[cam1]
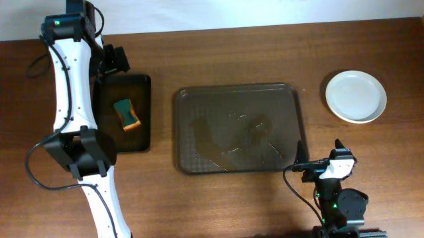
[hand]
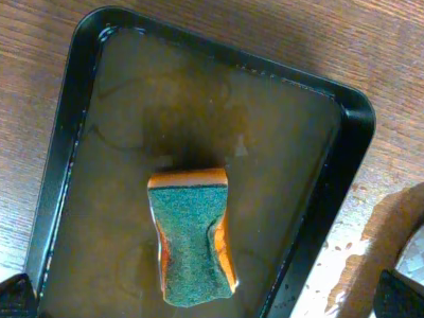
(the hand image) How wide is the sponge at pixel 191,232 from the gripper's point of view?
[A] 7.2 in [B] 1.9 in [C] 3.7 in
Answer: [B] 1.9 in
